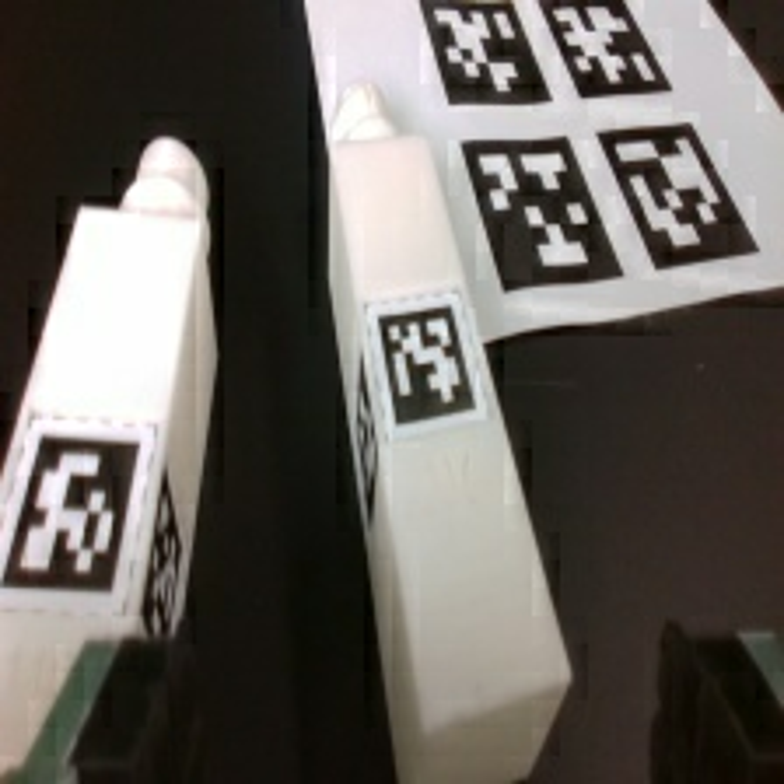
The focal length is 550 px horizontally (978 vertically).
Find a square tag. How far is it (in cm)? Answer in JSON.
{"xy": [425, 365], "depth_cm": 13.5}
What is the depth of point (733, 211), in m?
0.224
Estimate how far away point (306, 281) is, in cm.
18.5
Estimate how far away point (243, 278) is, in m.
0.182
